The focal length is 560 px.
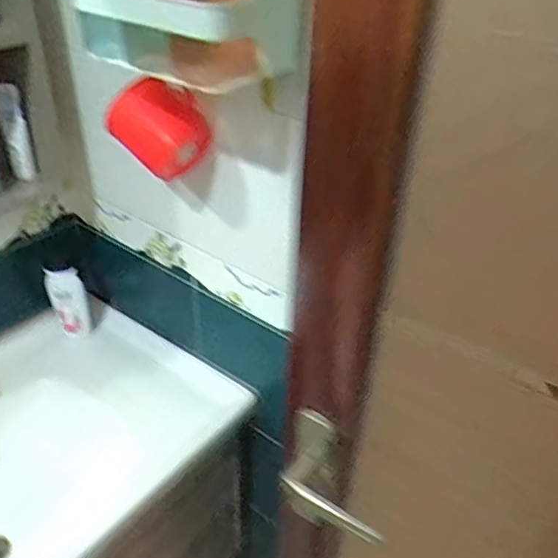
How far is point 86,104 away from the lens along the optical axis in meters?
0.886

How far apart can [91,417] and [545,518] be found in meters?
0.726

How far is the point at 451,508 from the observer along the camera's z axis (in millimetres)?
619

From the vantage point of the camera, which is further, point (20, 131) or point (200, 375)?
point (200, 375)

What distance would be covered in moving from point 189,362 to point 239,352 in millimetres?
102

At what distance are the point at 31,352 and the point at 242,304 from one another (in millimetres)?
442

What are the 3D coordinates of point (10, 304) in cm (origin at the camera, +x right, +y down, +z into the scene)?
(-50.1, 4.9, 105.6)

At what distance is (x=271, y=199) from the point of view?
711mm

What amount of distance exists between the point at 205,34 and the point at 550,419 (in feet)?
1.582

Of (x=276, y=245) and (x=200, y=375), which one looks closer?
(x=276, y=245)

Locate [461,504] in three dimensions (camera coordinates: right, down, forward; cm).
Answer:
(20.2, 24.9, 61.1)

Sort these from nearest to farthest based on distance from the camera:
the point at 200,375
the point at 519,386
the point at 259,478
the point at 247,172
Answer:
the point at 519,386 < the point at 247,172 < the point at 200,375 < the point at 259,478

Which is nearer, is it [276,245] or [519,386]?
[519,386]

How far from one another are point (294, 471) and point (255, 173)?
362 millimetres

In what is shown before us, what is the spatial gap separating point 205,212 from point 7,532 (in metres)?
0.606

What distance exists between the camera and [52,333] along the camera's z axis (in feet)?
3.489

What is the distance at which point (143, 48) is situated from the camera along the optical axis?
582 millimetres

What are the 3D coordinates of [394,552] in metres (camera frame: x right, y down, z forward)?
(0.139, 0.329, 0.665)

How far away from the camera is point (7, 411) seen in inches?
37.77

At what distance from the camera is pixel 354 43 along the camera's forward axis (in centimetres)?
36.4

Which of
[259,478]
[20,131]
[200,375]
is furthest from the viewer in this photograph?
[259,478]

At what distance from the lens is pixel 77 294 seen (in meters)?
1.026

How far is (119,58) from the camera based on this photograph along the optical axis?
0.609 metres
